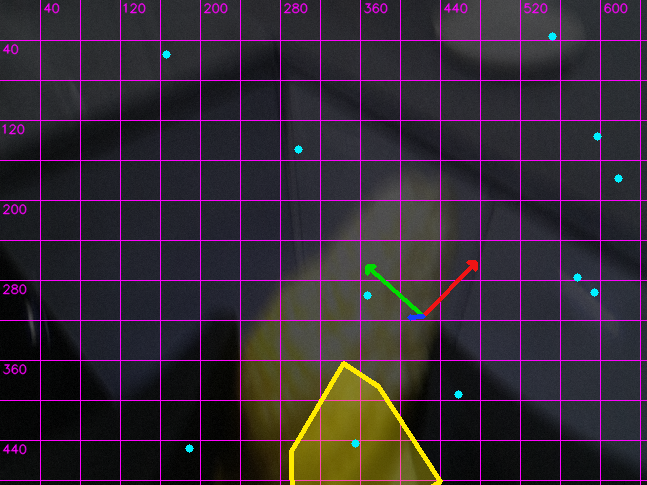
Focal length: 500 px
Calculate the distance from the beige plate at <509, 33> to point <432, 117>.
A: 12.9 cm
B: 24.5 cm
B
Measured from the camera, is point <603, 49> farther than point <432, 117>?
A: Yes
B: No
A
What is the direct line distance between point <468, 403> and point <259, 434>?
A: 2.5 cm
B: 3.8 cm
B
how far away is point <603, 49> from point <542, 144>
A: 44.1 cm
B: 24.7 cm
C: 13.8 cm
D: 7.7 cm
B
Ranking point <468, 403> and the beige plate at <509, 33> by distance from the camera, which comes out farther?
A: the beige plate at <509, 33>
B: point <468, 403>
A
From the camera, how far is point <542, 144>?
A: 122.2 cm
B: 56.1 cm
B
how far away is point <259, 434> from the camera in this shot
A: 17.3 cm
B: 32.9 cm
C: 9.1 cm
C
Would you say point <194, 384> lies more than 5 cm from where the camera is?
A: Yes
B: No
A
